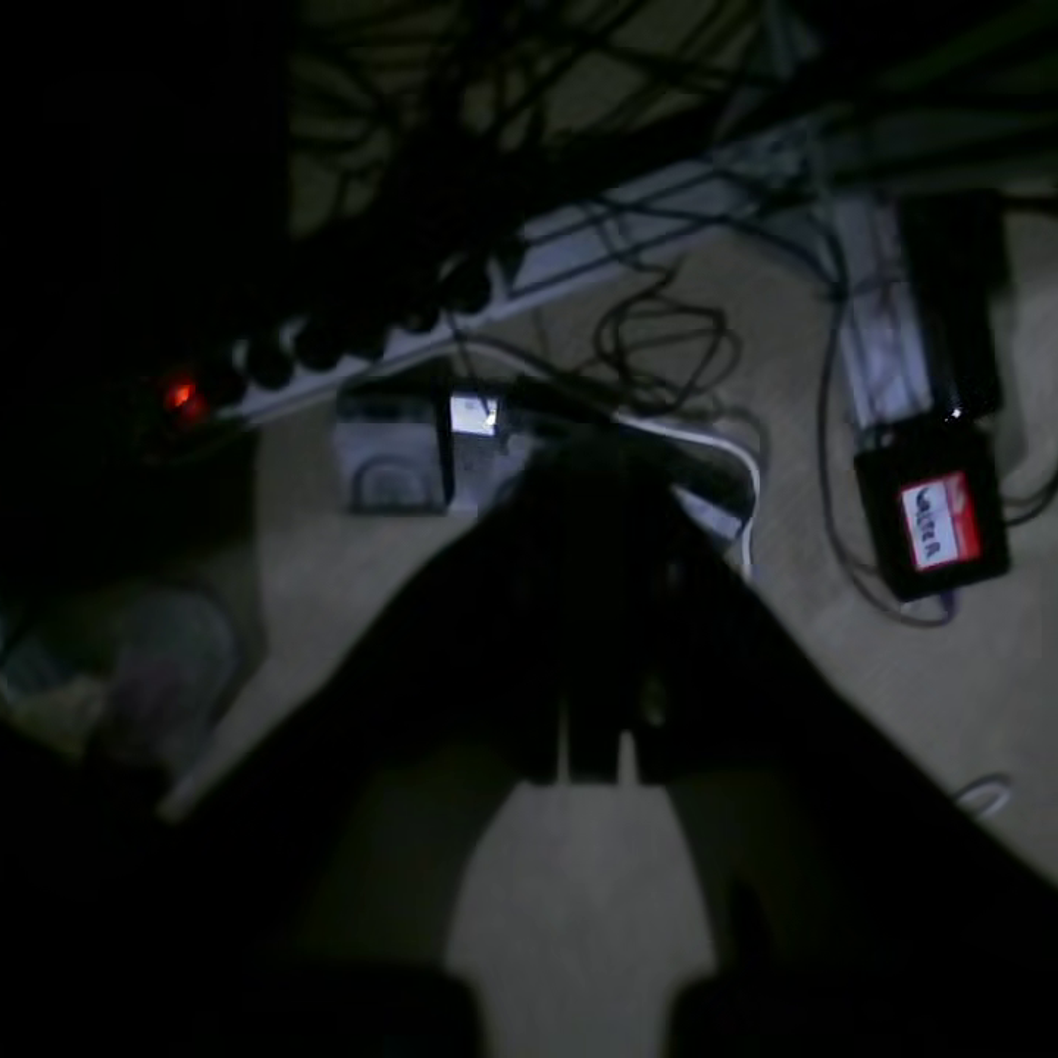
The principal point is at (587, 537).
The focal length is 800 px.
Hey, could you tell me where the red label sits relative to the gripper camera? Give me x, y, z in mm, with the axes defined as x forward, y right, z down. [630, 273, -19]
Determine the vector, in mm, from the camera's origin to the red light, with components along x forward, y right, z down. [610, -308, -109]
